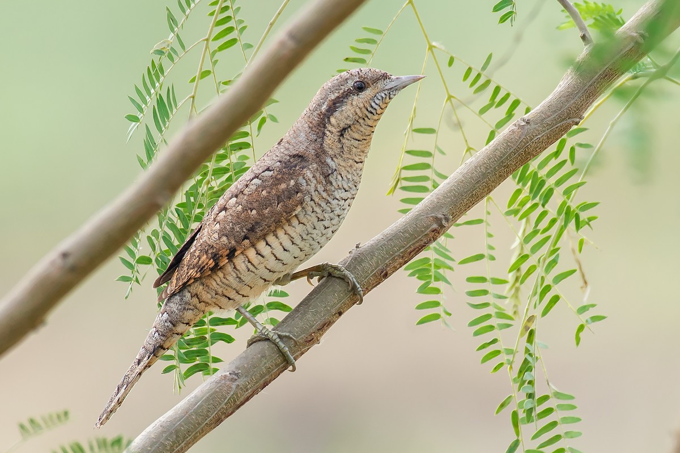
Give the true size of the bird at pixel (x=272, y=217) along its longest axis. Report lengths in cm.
Looks like 16 cm.
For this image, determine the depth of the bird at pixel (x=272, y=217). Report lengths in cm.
That's 33 cm.
